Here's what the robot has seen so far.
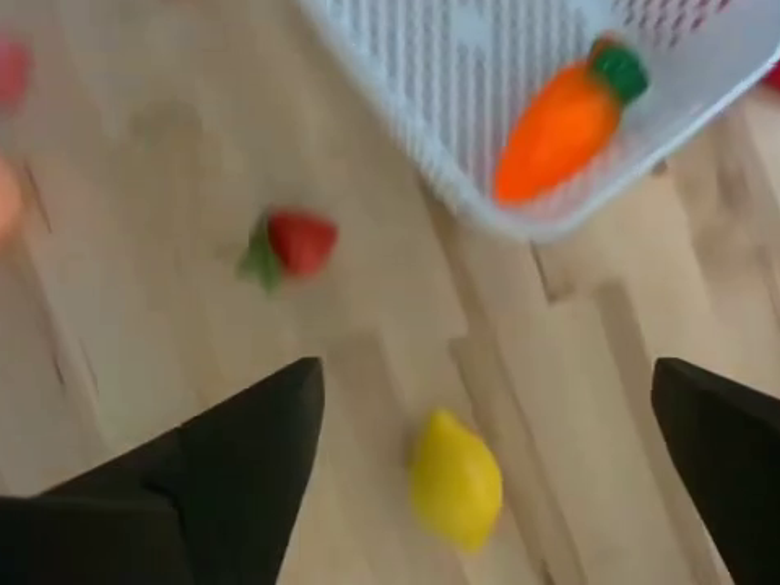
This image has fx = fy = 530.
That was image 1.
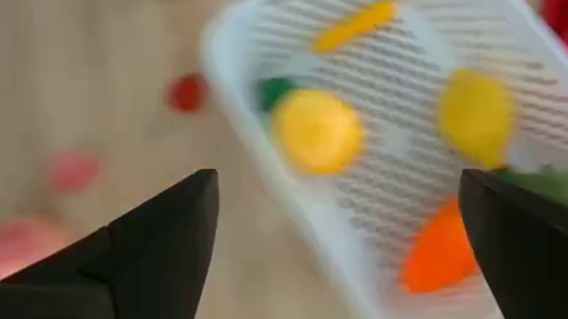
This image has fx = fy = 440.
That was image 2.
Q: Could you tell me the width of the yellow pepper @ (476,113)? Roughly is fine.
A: 0.04 m.
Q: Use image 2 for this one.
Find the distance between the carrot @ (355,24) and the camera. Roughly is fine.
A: 0.30 m.
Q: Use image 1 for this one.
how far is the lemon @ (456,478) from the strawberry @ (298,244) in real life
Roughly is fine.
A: 0.13 m.
